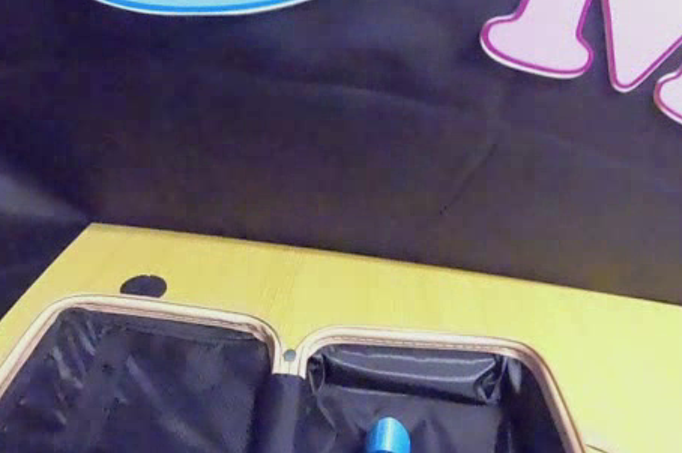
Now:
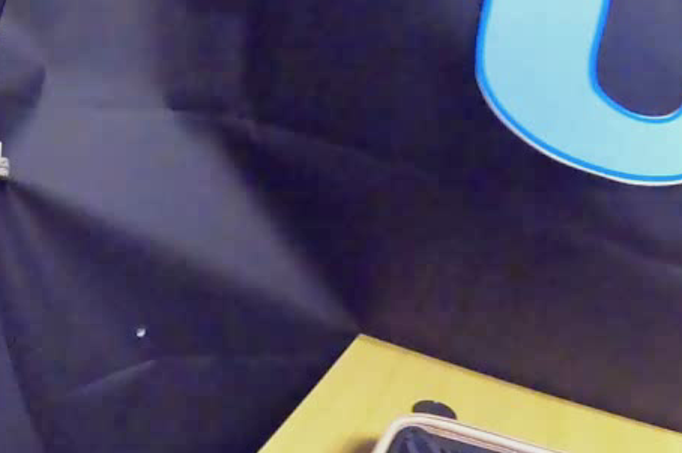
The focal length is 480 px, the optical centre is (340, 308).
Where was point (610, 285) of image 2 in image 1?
[276, 126]
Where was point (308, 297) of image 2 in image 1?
[28, 204]
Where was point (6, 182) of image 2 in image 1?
out of view
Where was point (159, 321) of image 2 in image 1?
out of view
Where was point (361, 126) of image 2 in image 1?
out of view
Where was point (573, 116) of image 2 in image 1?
out of view
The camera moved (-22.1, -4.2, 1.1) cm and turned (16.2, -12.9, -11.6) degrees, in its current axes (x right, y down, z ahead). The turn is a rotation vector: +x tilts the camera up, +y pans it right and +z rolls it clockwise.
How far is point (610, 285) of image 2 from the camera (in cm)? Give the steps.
Same point in image 1: (276, 126)
Lens distortion: too large to triangulate
Depth by eye: about 45.8 cm
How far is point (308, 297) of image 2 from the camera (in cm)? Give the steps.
Same point in image 1: (28, 204)
Lens distortion: too large to triangulate
Depth by eye: about 58.9 cm
